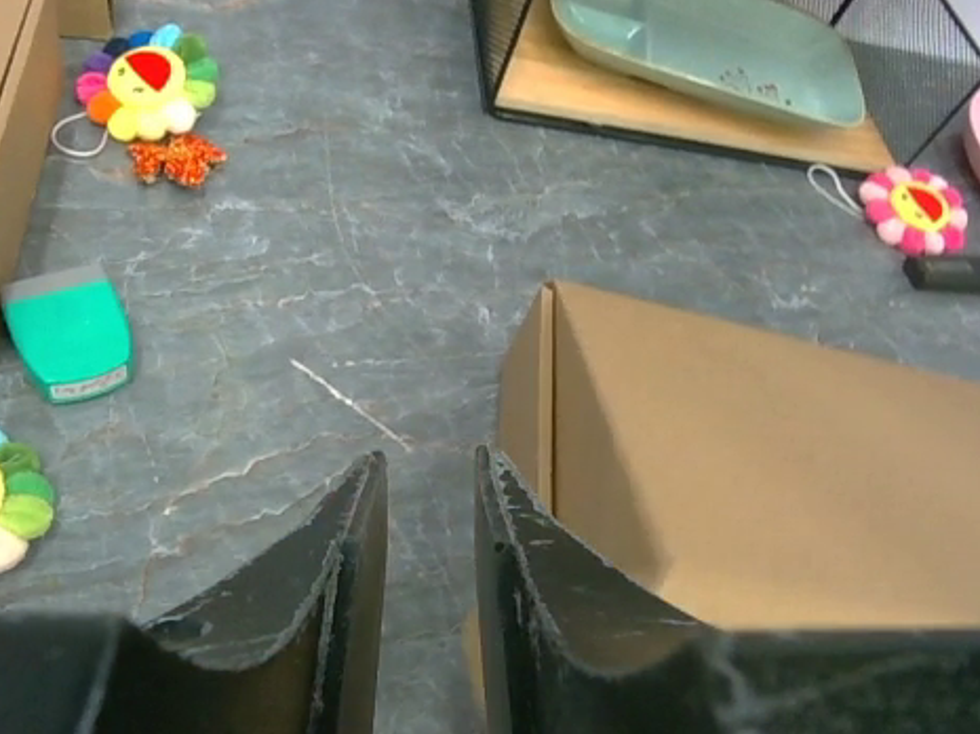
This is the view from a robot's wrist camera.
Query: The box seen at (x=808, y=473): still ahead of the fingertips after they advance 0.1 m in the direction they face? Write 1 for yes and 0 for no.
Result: 0
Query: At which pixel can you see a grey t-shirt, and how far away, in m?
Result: There isn't a grey t-shirt in this view.
